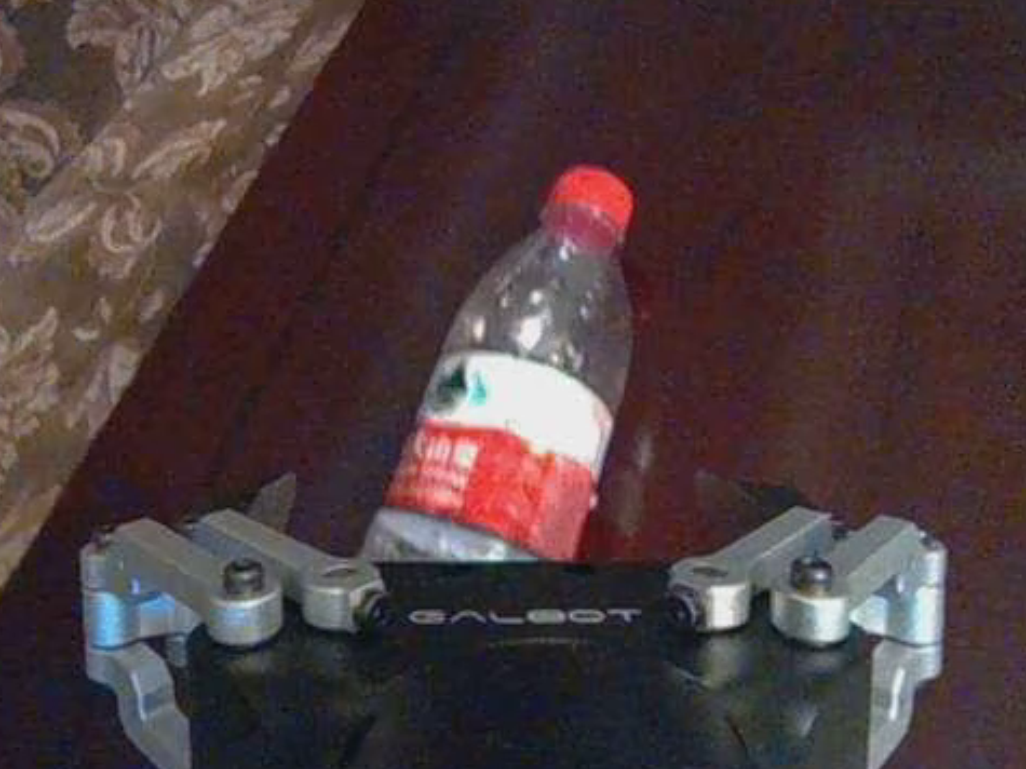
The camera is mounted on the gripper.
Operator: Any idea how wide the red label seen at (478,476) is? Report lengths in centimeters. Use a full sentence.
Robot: Width-wise, the red label seen at (478,476) comes in at 3.0cm.
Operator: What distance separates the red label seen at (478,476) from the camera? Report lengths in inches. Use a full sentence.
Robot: In camera coordinates, the red label seen at (478,476) has a depth of 10.2in.
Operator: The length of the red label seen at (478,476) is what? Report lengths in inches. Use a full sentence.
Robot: The estimated length of the red label seen at (478,476) is 2.4in.
